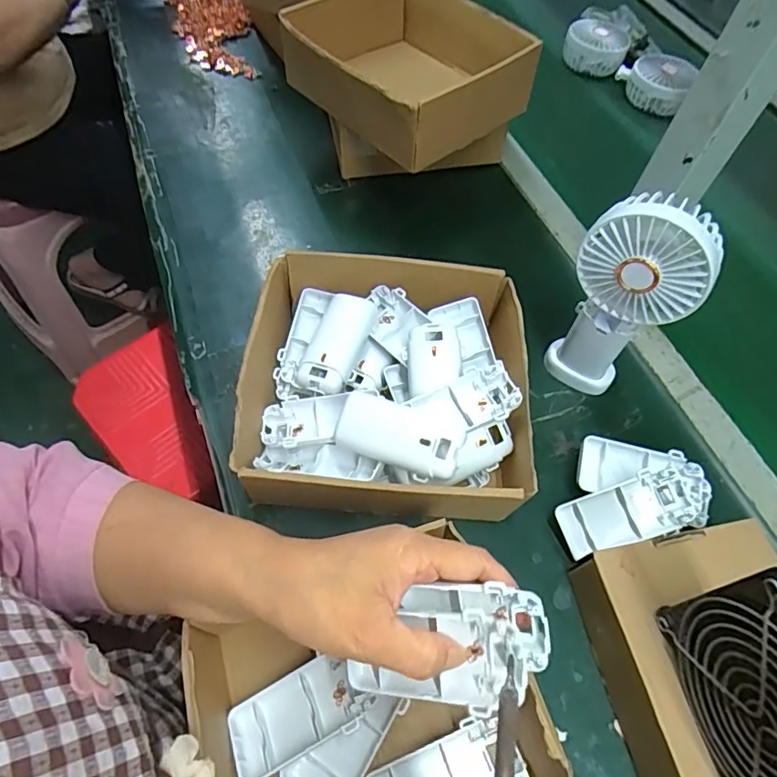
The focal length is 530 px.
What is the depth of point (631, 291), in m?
0.392
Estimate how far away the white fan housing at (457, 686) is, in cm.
27.5
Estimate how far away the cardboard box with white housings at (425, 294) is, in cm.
42.9
